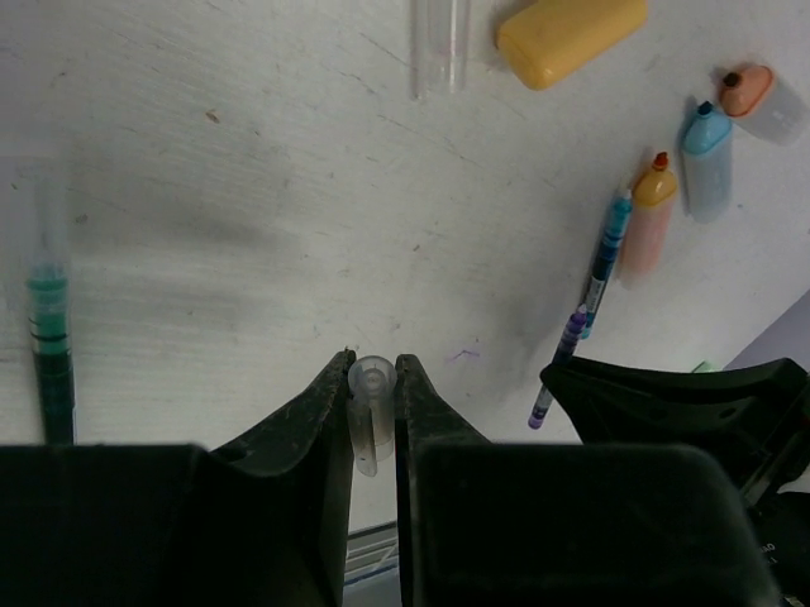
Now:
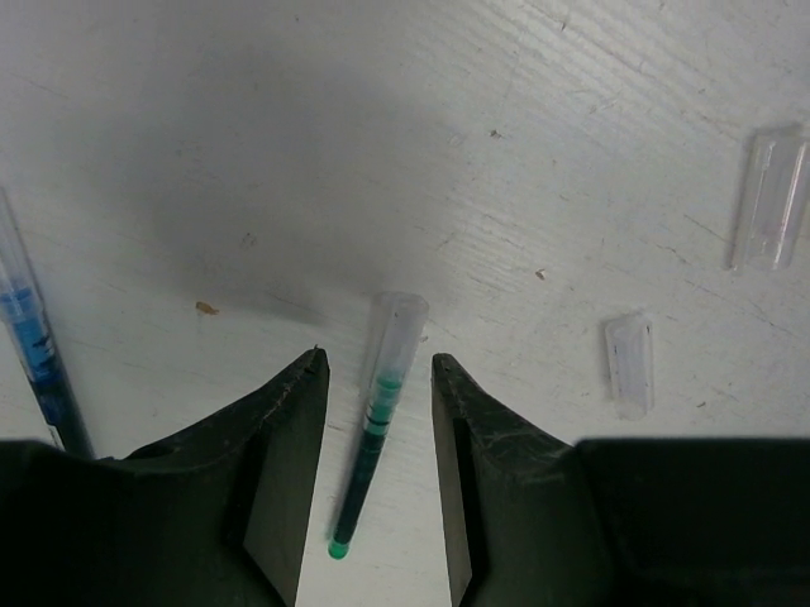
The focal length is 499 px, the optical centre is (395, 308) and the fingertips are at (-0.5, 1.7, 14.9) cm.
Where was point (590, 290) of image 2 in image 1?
[278, 133]
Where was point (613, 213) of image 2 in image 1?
[281, 29]
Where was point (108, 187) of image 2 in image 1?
out of view
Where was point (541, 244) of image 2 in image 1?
[201, 73]
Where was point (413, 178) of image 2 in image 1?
out of view
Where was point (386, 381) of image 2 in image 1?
[38, 282]
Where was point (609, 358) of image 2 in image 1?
[318, 212]
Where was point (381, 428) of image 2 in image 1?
[60, 343]
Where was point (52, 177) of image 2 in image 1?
out of view
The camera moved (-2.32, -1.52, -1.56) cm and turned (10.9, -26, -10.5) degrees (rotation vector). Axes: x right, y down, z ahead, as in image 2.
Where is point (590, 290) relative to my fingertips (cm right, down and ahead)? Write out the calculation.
Match in image 1: (278, 133)
Lens distortion: small
Without the rotation = (278, 133) rotated by (-10.9, 26, 10.5) degrees = (532, 237)
Parallax in x = 532 - 590 = -58 px
Pixels from centre = 532 - 395 = 137 px
Depth = (focal length * move right - pixels from centre * move ahead) / parallax = (499 * (-2.32) - 137 * (-1.56)) / (-58) = (-1157.68 - (-213.72)) / (-58) = -943.96 / (-58) = 16.3 cm
Right of the camera = (x - centre x) * depth / focal length = (590 - 395) * 16.3 / 499 = 6.4 cm
Down from the camera = (y - centre y) * depth / focal length = (290 - 308) * 16.3 / 499 = -0.6 cm
Offset = (right, down, depth) - fingertips = (6.4, -0.6, 16.3) - (-0.5, 1.7, 14.9) = (6.9, -2.3, 1.4) cm
If I closed now, would that point be between the fingertips? no
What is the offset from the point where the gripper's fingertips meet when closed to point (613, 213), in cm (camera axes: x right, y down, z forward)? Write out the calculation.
Match in image 1: (281, 29)
Lens distortion: small
Without the rotation = (281, 29) rotated by (-10.9, 26, 10.5) degrees = (553, 145)
Parallax in y = 145 - 213 = -68 px
Pixels from centre = 145 - 308 = -163 px
Depth = (focal length * move down - pixels from centre * move ahead) / parallax = (499 * (-1.52) - (-163) * (-1.56)) / (-68) = (-758.48 - 254.28) / (-68) = -1012.76 / (-68) = 14.9 cm
Right of the camera = (x - centre x) * depth / focal length = (613 - 395) * 14.9 / 499 = 6.5 cm
Down from the camera = (y - centre y) * depth / focal length = (213 - 308) * 14.9 / 499 = -2.8 cm
Offset = (right, down, depth) - fingertips = (6.5, -2.8, 14.9) - (-0.5, 1.7, 14.9) = (7.0, -4.5, 0.0) cm
If I closed now, would that point be between the fingertips? no
